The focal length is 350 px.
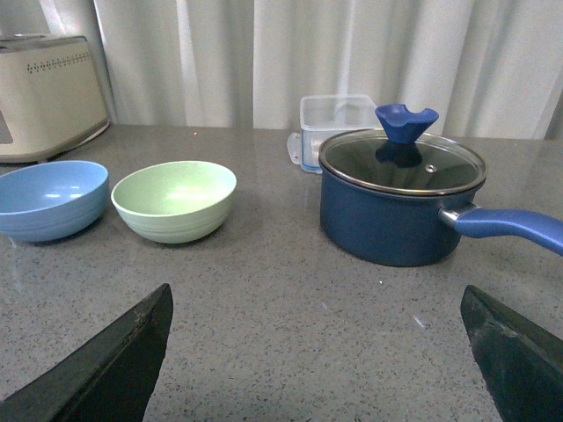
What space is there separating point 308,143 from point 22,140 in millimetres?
452

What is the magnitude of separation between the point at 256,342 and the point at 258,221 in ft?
0.587

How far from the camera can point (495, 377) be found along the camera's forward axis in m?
0.086

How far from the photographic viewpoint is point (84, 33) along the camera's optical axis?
2.254 feet

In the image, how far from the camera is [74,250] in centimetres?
37.8

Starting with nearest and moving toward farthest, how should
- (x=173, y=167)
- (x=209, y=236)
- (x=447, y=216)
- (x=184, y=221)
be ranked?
1. (x=447, y=216)
2. (x=184, y=221)
3. (x=209, y=236)
4. (x=173, y=167)

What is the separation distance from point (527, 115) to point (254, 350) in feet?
2.340

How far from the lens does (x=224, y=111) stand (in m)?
0.748

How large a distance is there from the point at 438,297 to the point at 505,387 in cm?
24.9

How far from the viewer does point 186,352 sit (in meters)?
0.265

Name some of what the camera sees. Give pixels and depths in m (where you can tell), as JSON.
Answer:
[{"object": "clear container", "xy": [337, 119]}, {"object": "blue bowl", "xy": [51, 199]}, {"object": "dark blue lidded pot", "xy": [400, 206], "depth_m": 0.309}, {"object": "green bowl", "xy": [174, 199], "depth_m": 0.442}]

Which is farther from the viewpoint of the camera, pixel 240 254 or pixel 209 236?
pixel 209 236

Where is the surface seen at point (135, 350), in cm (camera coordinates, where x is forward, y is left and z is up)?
(7.9, 3.3, -3.1)

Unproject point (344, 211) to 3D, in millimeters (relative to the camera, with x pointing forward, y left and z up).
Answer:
(348, -62, 4)

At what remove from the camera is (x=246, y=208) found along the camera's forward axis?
0.454 meters

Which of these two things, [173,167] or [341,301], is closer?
[341,301]

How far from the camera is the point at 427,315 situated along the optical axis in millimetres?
296

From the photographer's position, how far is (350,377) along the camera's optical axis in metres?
0.246
